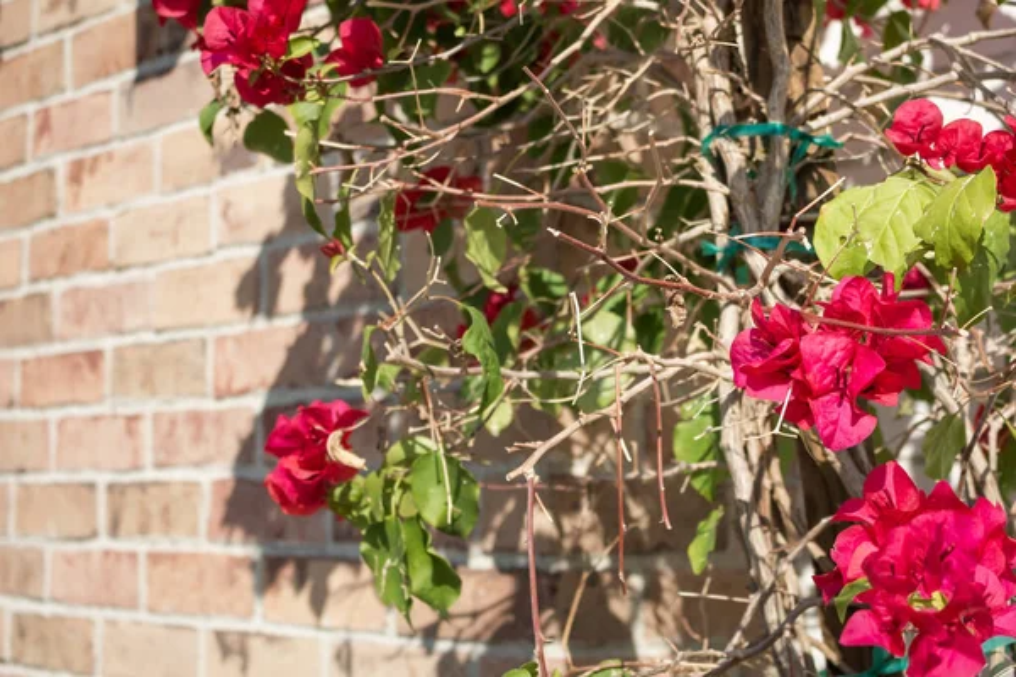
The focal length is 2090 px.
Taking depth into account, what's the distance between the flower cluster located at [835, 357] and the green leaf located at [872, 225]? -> 9.9 cm.
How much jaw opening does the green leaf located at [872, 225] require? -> 5.5 cm.
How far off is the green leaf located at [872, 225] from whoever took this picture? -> 115.1 cm.
